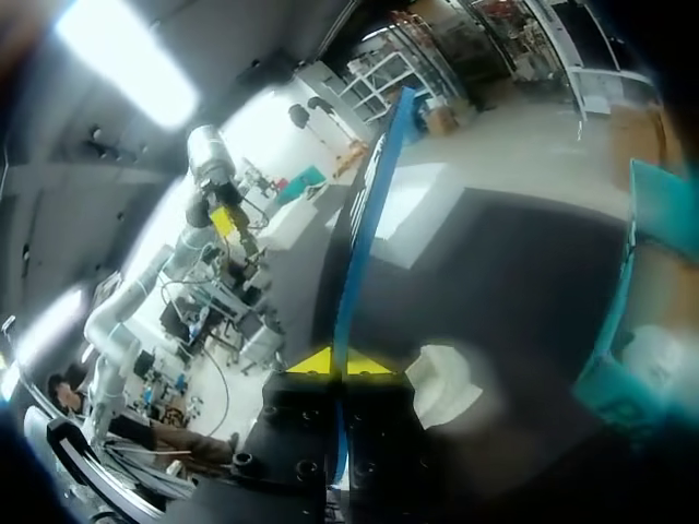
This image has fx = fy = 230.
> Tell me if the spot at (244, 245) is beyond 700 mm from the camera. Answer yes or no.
no
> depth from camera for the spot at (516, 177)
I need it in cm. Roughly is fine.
140 cm
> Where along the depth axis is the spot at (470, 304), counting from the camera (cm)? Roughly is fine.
36 cm
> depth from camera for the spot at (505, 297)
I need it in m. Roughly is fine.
0.31 m
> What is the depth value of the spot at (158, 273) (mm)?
665 mm
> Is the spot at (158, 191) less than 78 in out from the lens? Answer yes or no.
no
